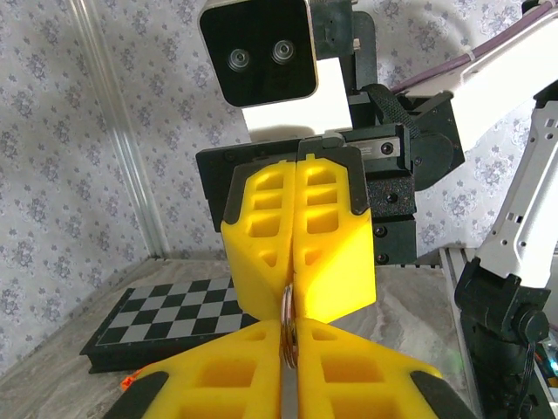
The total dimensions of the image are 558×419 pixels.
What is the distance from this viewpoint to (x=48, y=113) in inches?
27.20

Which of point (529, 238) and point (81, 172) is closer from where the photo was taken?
point (529, 238)

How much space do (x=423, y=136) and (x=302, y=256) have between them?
17.8 centimetres

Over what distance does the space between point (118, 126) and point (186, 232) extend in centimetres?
31.8

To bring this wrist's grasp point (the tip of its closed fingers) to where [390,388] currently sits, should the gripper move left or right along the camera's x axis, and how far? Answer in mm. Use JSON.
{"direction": "right", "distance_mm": 17}

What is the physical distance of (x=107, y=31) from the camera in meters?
0.77

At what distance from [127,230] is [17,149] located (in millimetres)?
316

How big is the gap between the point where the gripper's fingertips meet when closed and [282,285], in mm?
15

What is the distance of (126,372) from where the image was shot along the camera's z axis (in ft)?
1.77

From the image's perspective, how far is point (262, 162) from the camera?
0.14m

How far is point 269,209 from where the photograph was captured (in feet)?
0.39

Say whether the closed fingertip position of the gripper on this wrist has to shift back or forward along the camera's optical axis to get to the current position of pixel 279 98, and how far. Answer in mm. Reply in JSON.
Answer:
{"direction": "forward", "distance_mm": 51}

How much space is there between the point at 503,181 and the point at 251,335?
0.72 metres

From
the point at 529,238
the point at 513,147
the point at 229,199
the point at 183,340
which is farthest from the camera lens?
the point at 513,147

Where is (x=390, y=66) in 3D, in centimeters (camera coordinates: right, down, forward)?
(20.2, -27.1, 64.4)

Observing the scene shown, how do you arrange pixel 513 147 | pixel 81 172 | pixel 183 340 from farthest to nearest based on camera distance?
pixel 81 172 → pixel 513 147 → pixel 183 340

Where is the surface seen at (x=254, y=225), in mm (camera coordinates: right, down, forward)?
(-10, 5, 115)

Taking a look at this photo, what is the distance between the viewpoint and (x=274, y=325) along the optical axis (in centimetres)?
8.4

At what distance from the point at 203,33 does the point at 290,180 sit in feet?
0.21

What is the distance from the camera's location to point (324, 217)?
0.371 ft

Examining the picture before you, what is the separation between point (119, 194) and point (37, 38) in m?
0.36

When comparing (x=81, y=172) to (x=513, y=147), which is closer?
(x=513, y=147)

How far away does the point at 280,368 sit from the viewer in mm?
71

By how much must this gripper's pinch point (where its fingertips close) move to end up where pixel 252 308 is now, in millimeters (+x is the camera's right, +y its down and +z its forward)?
(-11, -3, 19)

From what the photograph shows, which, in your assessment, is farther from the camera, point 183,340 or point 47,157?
point 47,157

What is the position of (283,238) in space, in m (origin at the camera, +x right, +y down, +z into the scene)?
(0.000, 0.009, 0.106)

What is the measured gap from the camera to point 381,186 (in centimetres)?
15.9
